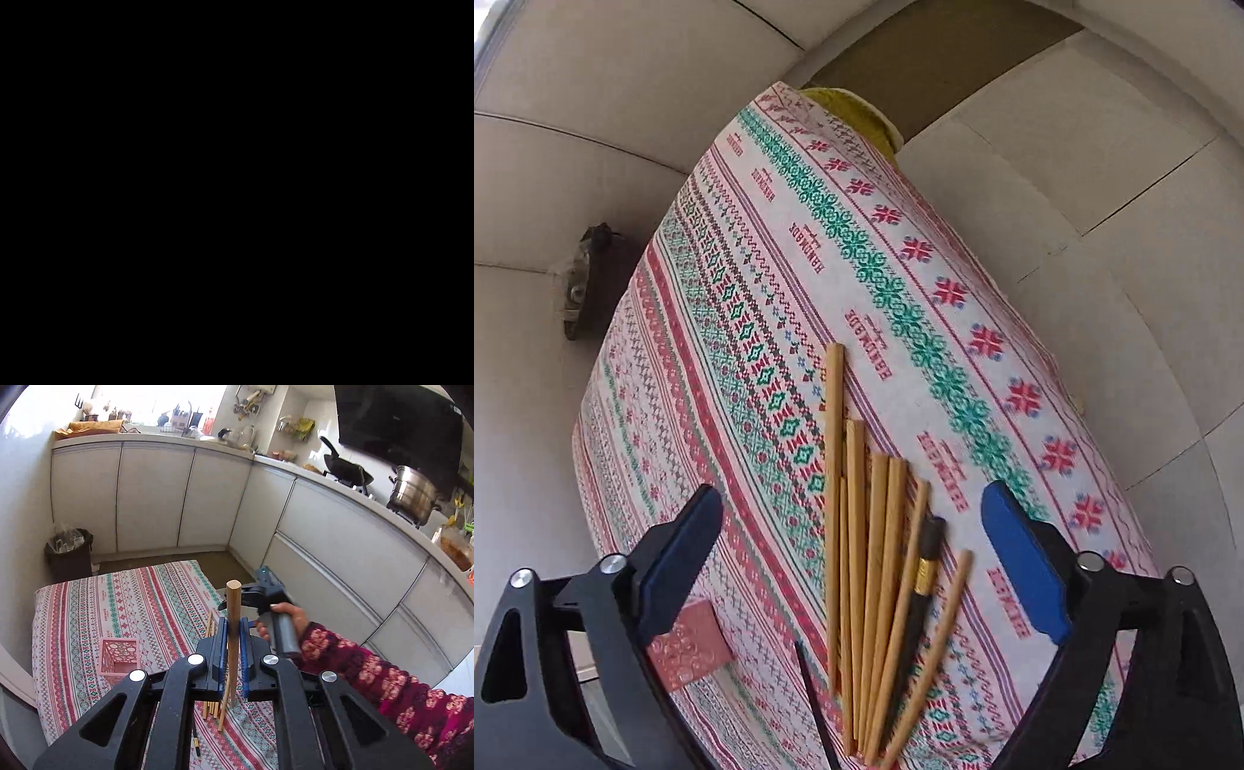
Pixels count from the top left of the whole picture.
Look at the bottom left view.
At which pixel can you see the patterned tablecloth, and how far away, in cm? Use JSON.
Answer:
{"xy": [137, 603], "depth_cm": 47.5}

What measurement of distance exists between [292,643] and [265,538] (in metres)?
0.89

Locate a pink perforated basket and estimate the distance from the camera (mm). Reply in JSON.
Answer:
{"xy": [119, 656], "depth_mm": 311}

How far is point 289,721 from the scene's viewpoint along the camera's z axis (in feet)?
0.15

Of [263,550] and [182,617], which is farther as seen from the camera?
[263,550]

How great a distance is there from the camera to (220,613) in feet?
1.80

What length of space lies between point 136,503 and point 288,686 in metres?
1.08

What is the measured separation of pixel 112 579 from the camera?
19.64 inches

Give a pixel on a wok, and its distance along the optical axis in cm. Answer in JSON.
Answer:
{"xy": [347, 469], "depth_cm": 74.4}

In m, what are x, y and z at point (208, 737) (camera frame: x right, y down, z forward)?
(-0.055, 0.312, 0.263)

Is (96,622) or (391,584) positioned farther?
(391,584)

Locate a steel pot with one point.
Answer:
(413, 495)

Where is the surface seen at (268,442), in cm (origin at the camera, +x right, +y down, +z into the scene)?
(26.6, -111.3, 125.4)

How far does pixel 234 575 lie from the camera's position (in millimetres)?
1275

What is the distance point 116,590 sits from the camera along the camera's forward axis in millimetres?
478

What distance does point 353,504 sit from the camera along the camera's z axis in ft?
2.07

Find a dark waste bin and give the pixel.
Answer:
(69, 554)

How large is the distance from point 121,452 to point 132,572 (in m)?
0.65

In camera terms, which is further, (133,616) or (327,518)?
(327,518)

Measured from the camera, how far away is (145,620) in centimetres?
44.4

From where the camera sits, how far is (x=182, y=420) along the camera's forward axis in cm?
103.0

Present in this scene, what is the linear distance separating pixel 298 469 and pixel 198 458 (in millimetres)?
549
